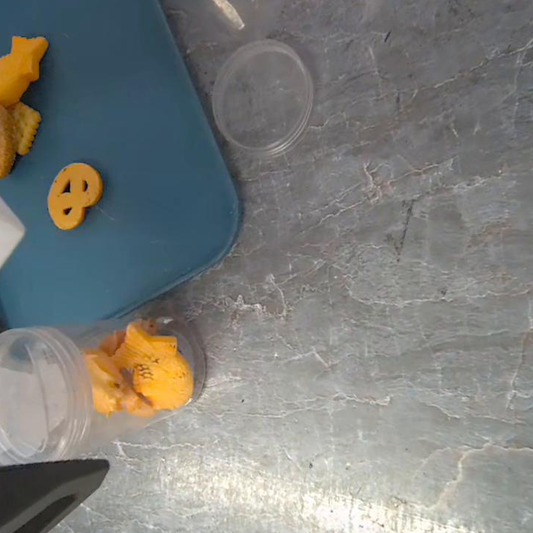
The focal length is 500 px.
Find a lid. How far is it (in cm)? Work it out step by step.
Location: (261, 101)
Edges: (218, 78), (309, 115)
Apparent size = √((309 − 218)² + (115 − 78)²) = 98 px
Real size ≈ 6.7 cm
Depth = focal length × real size / apparent size = 500 × 6.7 / 98 = 34.2 cm
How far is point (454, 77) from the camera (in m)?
0.286
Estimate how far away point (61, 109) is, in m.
0.376
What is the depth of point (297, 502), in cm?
31.6
